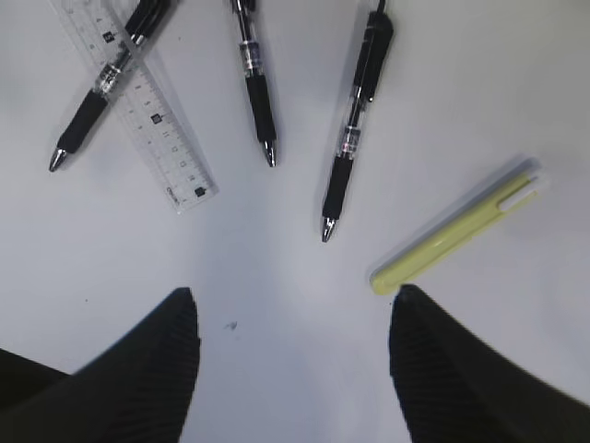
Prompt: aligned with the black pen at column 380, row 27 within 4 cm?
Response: No

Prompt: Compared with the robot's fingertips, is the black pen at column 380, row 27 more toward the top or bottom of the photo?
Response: Top

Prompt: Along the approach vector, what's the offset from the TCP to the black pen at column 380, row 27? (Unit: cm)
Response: ~18.1 cm

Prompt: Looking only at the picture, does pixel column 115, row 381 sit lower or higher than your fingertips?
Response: Lower

